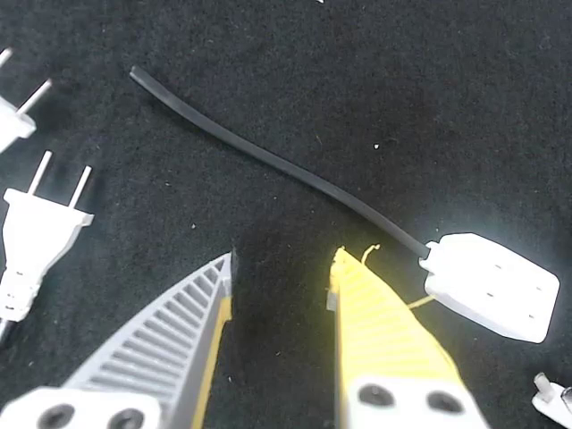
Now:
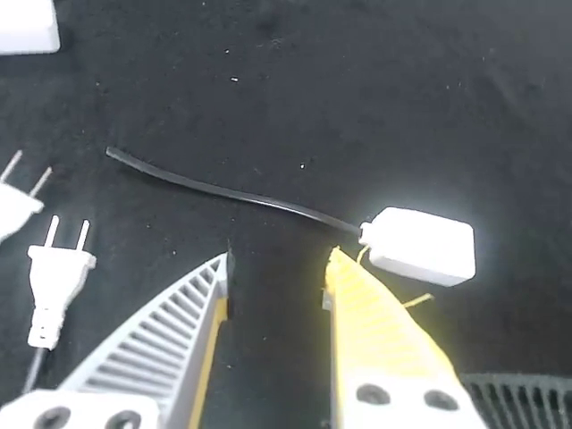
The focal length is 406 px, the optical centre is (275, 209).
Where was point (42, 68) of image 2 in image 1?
out of view
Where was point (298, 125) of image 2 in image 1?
[386, 86]
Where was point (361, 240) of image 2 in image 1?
[423, 263]
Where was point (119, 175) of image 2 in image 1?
[142, 105]
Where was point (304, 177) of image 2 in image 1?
[375, 163]
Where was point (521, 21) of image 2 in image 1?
out of view
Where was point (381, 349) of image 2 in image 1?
on the gripper
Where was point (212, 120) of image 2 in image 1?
[277, 52]
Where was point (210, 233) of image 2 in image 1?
[242, 211]
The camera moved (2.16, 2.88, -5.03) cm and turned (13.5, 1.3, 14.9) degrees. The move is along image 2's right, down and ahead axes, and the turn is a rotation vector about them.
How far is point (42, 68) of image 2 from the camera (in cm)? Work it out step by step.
In image 1: out of view, so can't triangulate
Depth ≈ 22.5 cm
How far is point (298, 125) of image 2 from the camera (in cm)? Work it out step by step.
In image 1: (386, 86)
Lens distortion: small
Corrected for the turn = (386, 86) rotated by (-13.5, -1.3, -14.9) degrees = (350, 163)
Disparity in x = 350 - 298 = 52 px
Pixels from centre = 350 - 275 = 75 px
Depth = (focal length × move right - pixels from centre × move ahead) / disparity = (406 × 2.16 - 75 × (-5.03)) / 52 = (876.96 - (-377.25)) / 52 = 1254.21 / 52 = 24.1 cm
